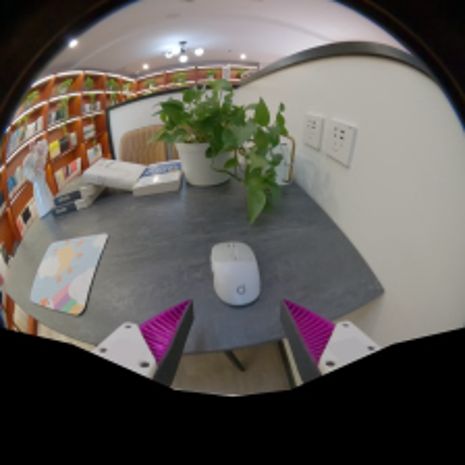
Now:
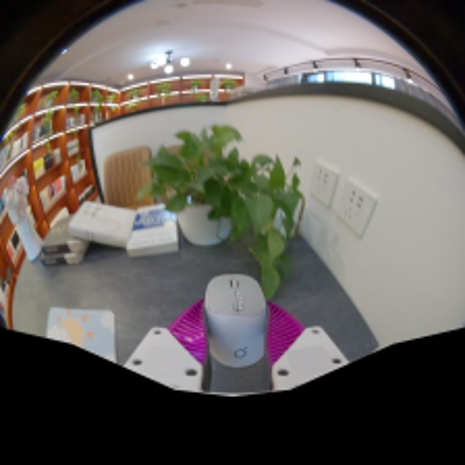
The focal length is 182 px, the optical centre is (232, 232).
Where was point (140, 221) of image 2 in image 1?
[148, 171]
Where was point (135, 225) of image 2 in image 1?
[144, 174]
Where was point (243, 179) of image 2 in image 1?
[233, 116]
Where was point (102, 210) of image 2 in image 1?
[115, 164]
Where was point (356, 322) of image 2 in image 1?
[353, 258]
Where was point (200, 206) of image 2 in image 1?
[198, 144]
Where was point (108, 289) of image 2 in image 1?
[109, 219]
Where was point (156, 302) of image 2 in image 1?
[149, 223]
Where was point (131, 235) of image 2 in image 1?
[139, 180]
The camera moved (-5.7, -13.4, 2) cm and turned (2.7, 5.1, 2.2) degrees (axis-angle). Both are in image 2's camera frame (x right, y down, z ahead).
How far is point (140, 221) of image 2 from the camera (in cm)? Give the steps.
Match in image 1: (148, 171)
Lens distortion: too large to triangulate
Depth ~ 50.1 cm
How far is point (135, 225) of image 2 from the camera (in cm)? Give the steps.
Match in image 1: (144, 174)
Lens distortion: too large to triangulate
Depth ~ 48.3 cm
